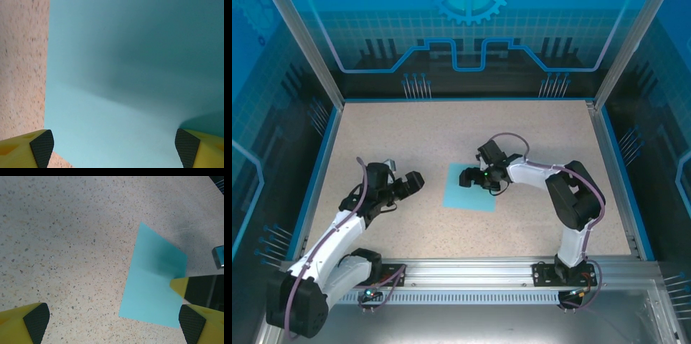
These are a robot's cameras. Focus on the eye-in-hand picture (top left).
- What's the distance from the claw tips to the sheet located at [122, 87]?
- 3.6 centimetres.
